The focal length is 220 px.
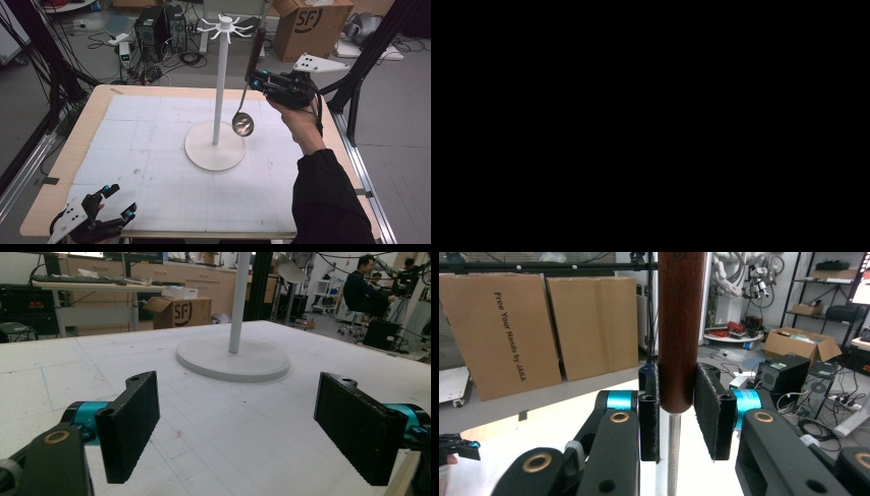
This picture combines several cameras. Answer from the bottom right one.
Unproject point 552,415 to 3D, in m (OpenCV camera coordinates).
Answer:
(-0.285, 0.119, 0.616)

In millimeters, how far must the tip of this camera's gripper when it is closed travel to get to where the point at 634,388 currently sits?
642

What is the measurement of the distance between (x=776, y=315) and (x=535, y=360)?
2.938m

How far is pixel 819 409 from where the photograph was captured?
148.3 centimetres

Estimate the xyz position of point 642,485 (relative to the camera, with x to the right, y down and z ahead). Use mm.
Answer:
(-22, 211, 417)

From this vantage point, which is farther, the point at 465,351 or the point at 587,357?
the point at 587,357

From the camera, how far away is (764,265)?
2.738m

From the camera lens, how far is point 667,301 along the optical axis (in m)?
0.086

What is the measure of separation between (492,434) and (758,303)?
11.061ft

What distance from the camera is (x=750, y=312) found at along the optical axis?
10.662 feet

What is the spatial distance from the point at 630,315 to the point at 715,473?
1918mm

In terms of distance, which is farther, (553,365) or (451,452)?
(553,365)

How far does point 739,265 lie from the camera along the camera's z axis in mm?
2542

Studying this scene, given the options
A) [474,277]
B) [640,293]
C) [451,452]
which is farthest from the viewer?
[640,293]

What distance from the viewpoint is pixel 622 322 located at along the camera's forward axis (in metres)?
2.145

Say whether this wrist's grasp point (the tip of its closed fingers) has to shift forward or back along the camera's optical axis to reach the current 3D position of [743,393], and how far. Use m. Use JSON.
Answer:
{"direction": "back", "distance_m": 0.033}

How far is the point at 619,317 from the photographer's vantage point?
2108 mm

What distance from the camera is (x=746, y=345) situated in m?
2.778

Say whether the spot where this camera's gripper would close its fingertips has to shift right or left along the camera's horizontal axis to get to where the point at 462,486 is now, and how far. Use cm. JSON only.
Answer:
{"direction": "left", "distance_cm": 37.7}

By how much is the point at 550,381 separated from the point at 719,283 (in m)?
2.141

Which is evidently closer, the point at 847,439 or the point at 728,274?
the point at 847,439

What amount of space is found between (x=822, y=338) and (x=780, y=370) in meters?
1.148

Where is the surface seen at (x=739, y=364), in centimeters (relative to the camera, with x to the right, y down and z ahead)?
(92.2, -10.1, 239.3)

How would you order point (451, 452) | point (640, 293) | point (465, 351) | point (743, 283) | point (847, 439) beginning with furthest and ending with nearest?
1. point (743, 283)
2. point (640, 293)
3. point (465, 351)
4. point (847, 439)
5. point (451, 452)

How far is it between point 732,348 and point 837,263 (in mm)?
1288

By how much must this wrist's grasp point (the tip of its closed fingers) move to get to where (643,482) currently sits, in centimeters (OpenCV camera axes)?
(-2.9, 20.2, 31.0)

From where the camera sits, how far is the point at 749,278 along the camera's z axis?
2.677 meters
